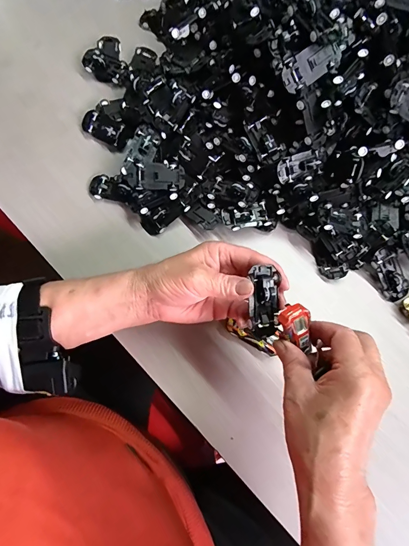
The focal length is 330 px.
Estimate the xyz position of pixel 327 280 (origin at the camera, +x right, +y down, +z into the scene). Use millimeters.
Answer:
(147, 9, 397)

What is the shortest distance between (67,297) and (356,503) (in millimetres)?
275

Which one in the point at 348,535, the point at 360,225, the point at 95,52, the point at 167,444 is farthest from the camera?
the point at 167,444

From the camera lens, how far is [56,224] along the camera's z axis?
1.326 feet

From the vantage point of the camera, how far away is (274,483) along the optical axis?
315 millimetres

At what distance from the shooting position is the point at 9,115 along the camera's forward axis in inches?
17.30

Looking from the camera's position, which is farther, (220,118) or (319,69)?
(220,118)

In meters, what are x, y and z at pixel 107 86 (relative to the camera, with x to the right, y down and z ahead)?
(-0.132, -0.254, 0.455)

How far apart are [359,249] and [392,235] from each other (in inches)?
1.71

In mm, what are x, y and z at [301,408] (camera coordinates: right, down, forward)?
(70, 97, 239)

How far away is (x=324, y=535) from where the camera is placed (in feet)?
0.681

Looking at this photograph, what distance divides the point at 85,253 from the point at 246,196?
8.10 inches

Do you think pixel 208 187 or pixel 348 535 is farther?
pixel 208 187

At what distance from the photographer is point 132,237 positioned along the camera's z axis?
407 mm

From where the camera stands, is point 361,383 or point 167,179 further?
point 167,179

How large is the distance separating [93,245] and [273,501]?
13.02 inches

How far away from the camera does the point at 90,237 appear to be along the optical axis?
40.9 cm

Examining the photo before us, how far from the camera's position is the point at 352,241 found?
0.385 metres

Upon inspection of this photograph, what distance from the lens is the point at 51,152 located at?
16.84 inches

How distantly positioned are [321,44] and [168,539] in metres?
0.468

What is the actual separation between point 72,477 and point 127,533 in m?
0.056

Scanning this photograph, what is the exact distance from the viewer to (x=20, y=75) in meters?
0.454

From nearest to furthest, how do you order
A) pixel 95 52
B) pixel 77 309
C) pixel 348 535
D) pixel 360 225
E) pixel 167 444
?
pixel 348 535 → pixel 77 309 → pixel 360 225 → pixel 95 52 → pixel 167 444
